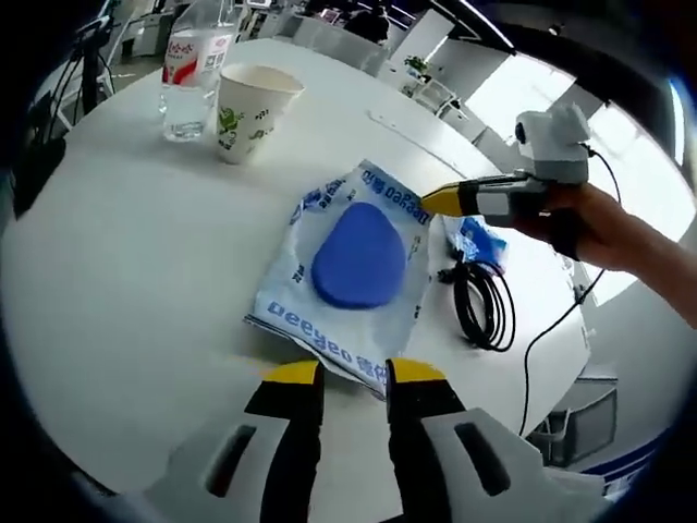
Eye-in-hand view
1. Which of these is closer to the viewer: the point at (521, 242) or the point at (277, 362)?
The closer one is the point at (277, 362).
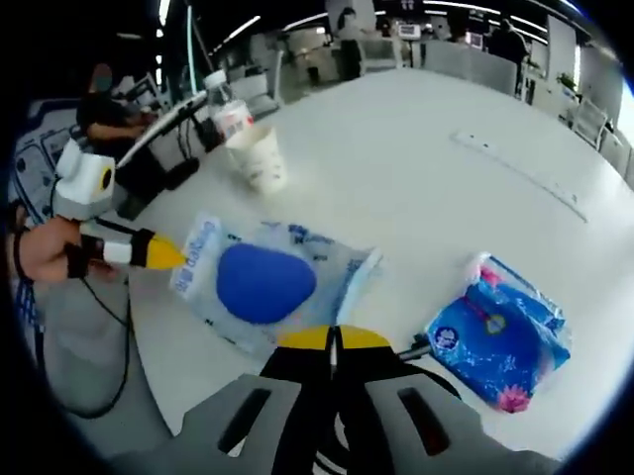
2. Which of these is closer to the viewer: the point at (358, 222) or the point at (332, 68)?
The closer one is the point at (358, 222).
